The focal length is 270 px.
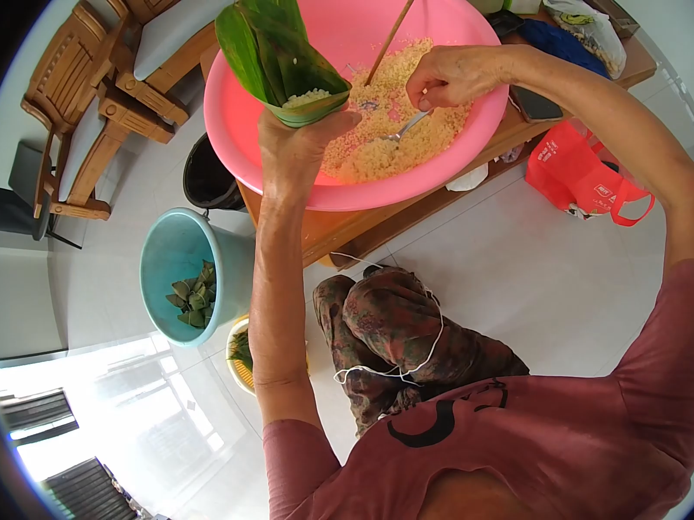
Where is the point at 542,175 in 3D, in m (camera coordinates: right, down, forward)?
(0.561, -0.245, 0.595)

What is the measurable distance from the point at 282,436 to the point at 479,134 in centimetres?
34.2

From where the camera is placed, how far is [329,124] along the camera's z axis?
0.190 m

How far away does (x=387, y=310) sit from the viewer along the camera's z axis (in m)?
0.365

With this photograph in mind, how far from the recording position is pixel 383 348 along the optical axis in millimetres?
376

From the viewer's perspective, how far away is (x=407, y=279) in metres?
0.439

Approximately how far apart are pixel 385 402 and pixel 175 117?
1386 mm

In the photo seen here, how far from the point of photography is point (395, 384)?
425mm

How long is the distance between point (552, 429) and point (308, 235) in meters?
0.341

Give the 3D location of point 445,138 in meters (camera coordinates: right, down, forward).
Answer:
(0.105, -0.133, 0.255)

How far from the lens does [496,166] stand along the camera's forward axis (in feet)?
2.045

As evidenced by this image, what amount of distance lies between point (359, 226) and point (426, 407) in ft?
0.816

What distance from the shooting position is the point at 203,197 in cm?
62.2

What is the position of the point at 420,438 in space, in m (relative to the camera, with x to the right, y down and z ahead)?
(0.074, 0.198, 0.239)

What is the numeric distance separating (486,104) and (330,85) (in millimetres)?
154

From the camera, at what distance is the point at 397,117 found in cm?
32.0

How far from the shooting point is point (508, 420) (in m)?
0.168
